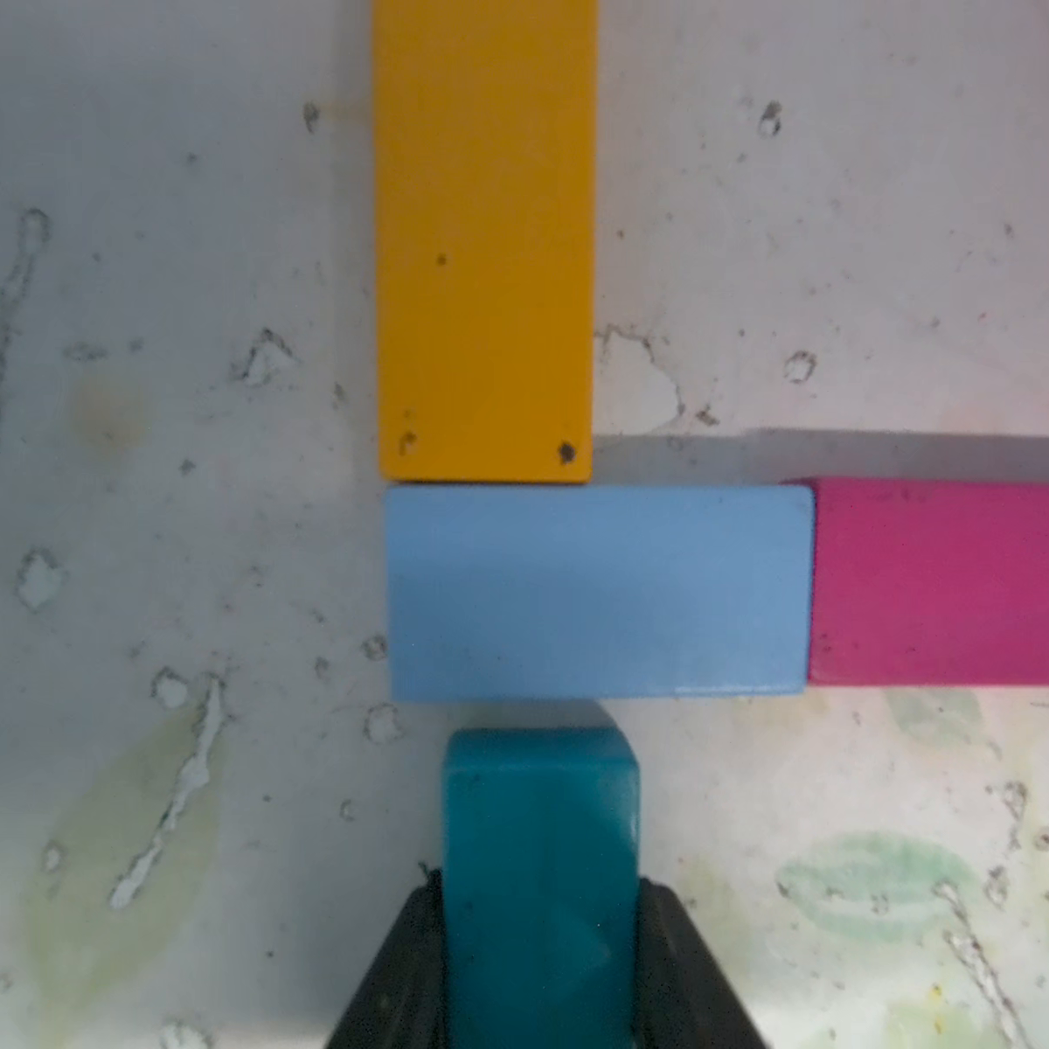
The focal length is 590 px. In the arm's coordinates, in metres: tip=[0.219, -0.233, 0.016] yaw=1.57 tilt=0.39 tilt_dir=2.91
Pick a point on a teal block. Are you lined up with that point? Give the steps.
Teal block: pixel (540, 872)
Where the gripper would land: (544, 880)
Gap right in the image ~ -0.001 m
Gap up in the image ~ 0.010 m
Image right, in the arm's axes = (cos(yaw), sin(yaw)) = (cos(1.57), sin(1.57)) = (0.001, 1.000)
Image up, in the arm's axes = (-sin(yaw), cos(yaw)) = (-1.000, 0.001)
Move = gap right * image right + gap up * image up = -0.001 * (0.001, 1.000) + 0.010 * (-1.000, 0.001) = (-0.010, -0.001) m
New position = tip + move = (0.219, -0.233) + (-0.010, -0.001) = (0.209, -0.234) m
Length of the move = sqrt((-0.010)**2 + (-0.001)**2) = 0.010 m
Lined up (within 0.02 m)? 0.010 < 0.02, so yes
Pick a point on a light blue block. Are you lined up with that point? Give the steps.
Light blue block: pixel (599, 593)
Where the gripper would land: (544, 880)
Gap right in the image ~ 0.007 m
Gap up in the image ~ 0.046 m
Image right, in the arm's axes = (cos(yaw), sin(yaw)) = (cos(1.57), sin(1.57)) = (0.001, 1.000)
Image up, in the arm's axes = (-sin(yaw), cos(yaw)) = (-1.000, 0.001)
Move = gap right * image right + gap up * image up = 0.007 * (0.001, 1.000) + 0.046 * (-1.000, 0.001) = (-0.046, 0.007) m
New position = tip + move = (0.219, -0.233) + (-0.046, 0.007) = (0.173, -0.226) m
Length of the move = sqrt((-0.046)**2 + 0.007**2) = 0.047 m
Lined up (within 0.02 m)? 0.047 >= 0.02, so no
